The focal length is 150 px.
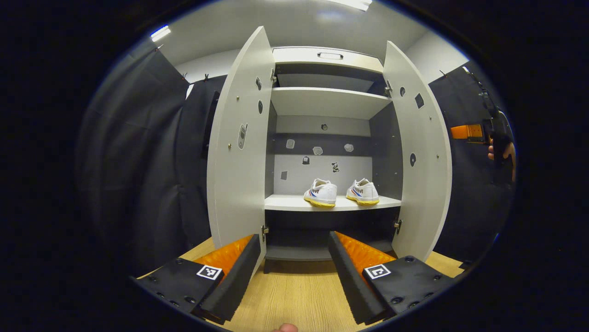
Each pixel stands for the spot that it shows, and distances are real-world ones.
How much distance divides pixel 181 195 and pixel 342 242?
3.396 feet

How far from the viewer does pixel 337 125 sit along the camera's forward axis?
2.265 feet

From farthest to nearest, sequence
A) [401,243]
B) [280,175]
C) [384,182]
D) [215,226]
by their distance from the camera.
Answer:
[280,175] → [384,182] → [401,243] → [215,226]

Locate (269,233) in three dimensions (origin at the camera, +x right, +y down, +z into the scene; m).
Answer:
(-0.110, 0.329, 0.602)

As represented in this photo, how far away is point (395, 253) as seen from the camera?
0.35m

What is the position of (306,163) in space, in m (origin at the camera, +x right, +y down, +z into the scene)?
(0.060, -0.027, 0.703)

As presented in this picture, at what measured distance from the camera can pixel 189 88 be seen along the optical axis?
88.6 centimetres

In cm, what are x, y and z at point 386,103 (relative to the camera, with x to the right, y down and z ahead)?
(37.8, -30.3, 45.5)

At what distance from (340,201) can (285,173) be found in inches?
12.53

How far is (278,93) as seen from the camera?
19.33 inches

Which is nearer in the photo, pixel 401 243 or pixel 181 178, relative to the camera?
pixel 401 243

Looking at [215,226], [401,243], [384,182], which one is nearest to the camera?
[215,226]

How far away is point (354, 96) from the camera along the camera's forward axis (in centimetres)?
46.8

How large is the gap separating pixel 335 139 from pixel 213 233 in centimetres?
67.1

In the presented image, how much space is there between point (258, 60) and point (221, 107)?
24.6 centimetres

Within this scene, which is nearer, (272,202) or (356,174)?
(272,202)

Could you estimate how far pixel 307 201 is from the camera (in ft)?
1.63

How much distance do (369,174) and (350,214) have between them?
9.98 inches

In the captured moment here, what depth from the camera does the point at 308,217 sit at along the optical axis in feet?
2.26

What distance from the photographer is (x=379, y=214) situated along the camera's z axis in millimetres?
552

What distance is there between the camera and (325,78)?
568 mm

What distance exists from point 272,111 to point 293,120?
160 millimetres
